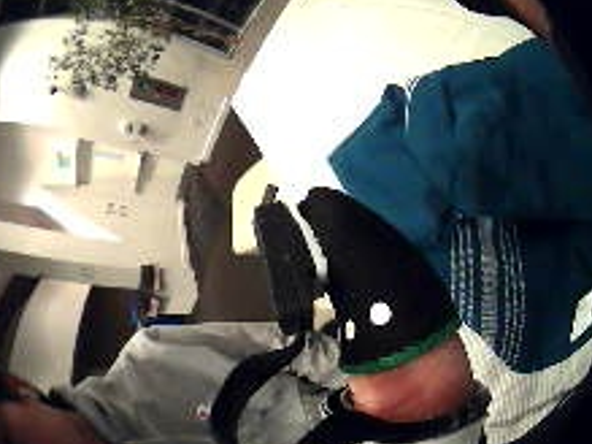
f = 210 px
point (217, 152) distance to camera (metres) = 2.46
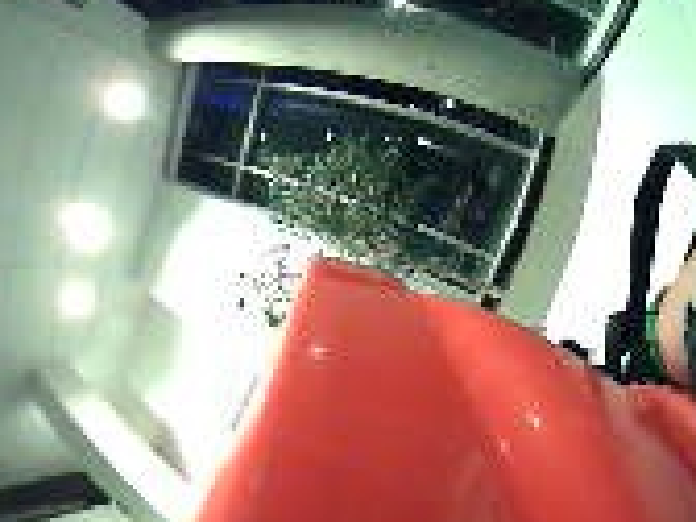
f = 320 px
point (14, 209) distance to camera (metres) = 1.87
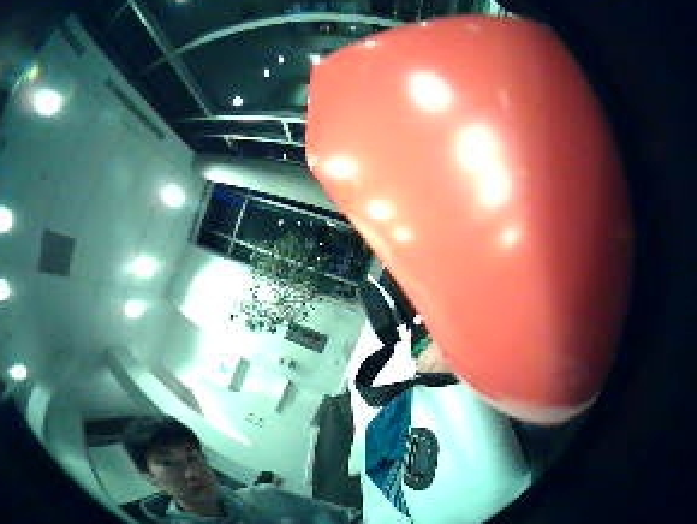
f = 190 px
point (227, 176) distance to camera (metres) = 2.48
